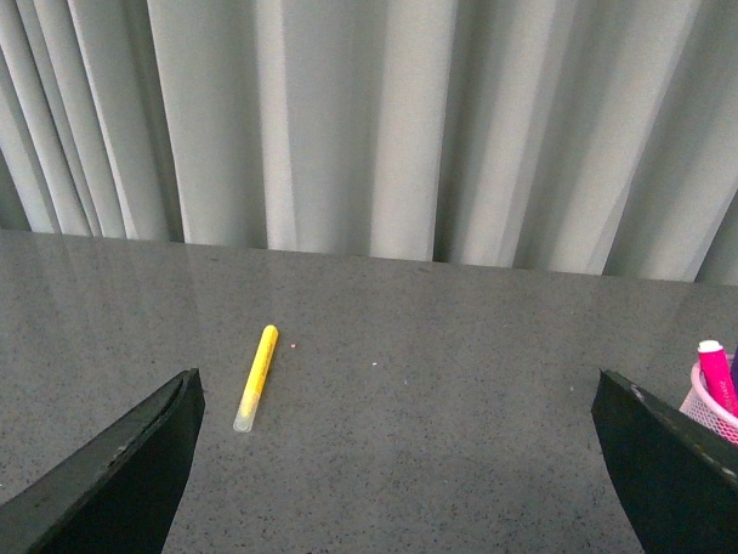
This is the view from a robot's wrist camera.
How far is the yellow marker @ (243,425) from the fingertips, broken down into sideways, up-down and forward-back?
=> Left: 9.8 cm, down: 23.6 cm, forward: 21.8 cm
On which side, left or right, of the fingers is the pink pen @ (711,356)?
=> Right
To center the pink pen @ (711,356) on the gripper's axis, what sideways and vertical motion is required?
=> Right: 24.9 cm, down: 14.3 cm
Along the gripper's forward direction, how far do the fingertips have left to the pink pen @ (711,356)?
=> Approx. 19.3 cm
